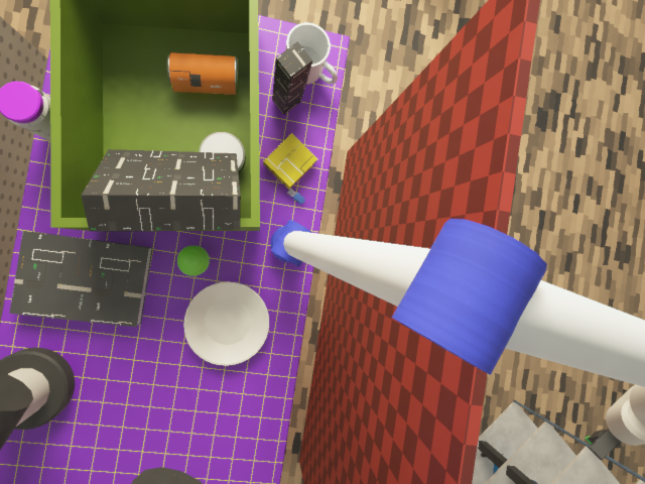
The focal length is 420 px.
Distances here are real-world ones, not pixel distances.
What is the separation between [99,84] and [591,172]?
2075 millimetres

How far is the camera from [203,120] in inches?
31.46

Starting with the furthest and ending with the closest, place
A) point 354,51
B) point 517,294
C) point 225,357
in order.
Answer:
point 354,51
point 225,357
point 517,294

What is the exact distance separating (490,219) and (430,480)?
39.8 centimetres

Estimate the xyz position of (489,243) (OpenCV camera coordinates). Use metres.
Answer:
(0.078, 0.001, 0.194)

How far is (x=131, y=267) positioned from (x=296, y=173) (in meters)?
0.349

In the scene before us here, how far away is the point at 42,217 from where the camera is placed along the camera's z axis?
0.758m

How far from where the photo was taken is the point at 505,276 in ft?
0.626

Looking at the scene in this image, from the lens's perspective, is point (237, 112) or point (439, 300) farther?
point (237, 112)

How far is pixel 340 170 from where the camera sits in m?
1.789

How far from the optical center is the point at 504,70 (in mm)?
602

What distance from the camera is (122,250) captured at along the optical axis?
0.750 metres

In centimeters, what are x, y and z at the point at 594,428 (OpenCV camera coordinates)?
(128.3, 87.8, 196.1)

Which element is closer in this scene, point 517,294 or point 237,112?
point 517,294

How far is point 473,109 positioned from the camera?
26.76 inches

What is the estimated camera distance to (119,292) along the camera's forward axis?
29.47 inches

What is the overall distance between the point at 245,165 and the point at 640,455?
2.368m

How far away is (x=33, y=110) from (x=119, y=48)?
0.234m

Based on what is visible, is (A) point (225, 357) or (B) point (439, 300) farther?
(A) point (225, 357)

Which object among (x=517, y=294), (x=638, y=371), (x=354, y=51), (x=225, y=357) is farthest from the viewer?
(x=354, y=51)

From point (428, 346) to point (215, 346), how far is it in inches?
15.61

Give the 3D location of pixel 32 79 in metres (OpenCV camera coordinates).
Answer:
(-0.835, -0.469, 1.197)

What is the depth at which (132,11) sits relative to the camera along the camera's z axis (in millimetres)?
734
